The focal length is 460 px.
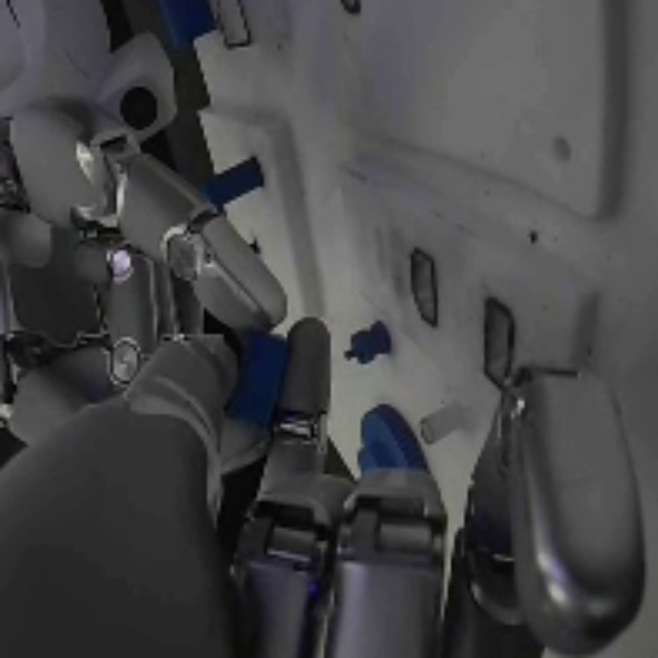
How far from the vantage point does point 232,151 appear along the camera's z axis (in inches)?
12.25

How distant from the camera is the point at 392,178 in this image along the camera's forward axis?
0.173m

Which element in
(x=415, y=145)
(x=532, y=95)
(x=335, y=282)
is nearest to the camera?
(x=532, y=95)

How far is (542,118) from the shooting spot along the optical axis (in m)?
0.097

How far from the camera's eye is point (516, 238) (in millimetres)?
127

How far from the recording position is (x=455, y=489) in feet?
0.668

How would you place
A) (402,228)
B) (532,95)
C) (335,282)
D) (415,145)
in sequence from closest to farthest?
(532,95) → (415,145) → (402,228) → (335,282)

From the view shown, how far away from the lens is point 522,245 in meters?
0.124

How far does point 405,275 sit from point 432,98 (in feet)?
0.197

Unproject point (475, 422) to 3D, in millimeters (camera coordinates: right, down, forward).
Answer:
(58, 27, 176)

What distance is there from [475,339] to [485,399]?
0.017 m

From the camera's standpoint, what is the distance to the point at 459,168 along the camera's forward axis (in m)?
0.141

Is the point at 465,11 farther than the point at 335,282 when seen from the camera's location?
No

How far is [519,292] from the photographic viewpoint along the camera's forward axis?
0.122m

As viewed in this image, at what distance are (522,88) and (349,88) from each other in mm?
79

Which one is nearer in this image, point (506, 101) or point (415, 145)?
point (506, 101)

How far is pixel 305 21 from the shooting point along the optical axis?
18.6 cm

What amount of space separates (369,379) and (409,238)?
11.4 cm

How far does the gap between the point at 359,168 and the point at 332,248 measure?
0.069 metres

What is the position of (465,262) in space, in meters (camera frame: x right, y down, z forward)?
(0.042, -0.017, 0.140)

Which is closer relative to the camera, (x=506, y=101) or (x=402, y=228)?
(x=506, y=101)

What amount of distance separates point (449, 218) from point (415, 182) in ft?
0.086

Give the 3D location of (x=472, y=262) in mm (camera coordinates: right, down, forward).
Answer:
(43, -17, 137)
